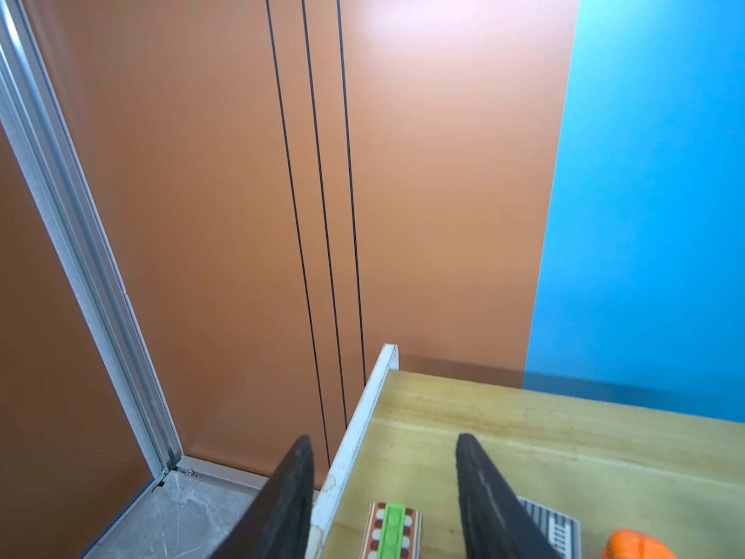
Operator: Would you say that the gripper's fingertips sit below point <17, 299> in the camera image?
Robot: yes
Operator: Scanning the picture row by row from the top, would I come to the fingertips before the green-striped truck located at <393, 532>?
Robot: yes
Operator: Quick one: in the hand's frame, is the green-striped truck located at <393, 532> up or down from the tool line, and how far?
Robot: 6.0 cm down
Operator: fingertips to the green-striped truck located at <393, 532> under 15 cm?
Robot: yes
